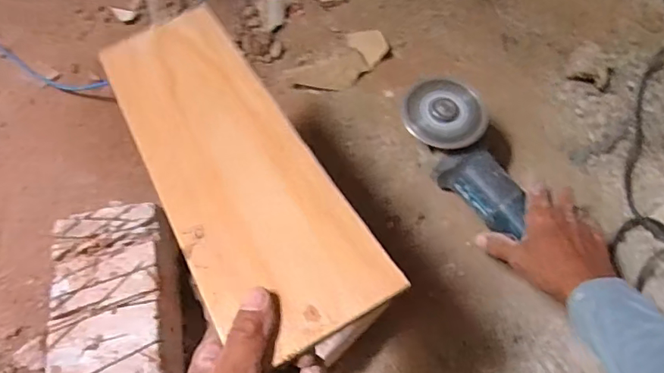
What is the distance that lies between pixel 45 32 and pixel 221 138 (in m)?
0.555

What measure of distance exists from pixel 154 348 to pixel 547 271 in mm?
409

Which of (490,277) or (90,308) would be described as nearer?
(90,308)

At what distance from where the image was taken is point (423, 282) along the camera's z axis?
61.0cm

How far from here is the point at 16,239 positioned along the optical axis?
653 mm

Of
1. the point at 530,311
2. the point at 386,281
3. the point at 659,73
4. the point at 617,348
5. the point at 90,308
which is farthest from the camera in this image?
the point at 659,73

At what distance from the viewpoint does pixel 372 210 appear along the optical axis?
0.650 metres

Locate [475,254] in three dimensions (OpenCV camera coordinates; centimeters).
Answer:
(17.5, 8.3, 61.2)

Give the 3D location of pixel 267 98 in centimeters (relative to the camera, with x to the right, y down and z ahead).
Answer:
(-5.8, -7.9, 45.0)

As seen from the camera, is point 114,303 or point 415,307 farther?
point 415,307

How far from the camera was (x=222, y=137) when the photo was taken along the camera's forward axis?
0.429 m

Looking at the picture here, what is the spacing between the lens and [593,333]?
42.3cm

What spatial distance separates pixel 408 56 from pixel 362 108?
131mm

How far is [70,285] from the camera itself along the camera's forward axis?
0.555 meters

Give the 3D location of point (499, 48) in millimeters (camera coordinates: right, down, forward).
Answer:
(260, -214, 774)

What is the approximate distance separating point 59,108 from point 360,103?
444 mm

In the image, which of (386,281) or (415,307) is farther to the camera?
(415,307)

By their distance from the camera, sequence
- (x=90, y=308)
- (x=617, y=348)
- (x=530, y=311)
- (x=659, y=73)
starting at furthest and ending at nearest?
(x=659, y=73)
(x=530, y=311)
(x=90, y=308)
(x=617, y=348)

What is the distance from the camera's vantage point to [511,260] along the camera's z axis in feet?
1.746

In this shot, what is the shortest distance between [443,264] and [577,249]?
163mm

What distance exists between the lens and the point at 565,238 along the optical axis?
50.2 centimetres

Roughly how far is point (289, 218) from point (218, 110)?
0.136 m

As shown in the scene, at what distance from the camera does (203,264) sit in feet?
1.190
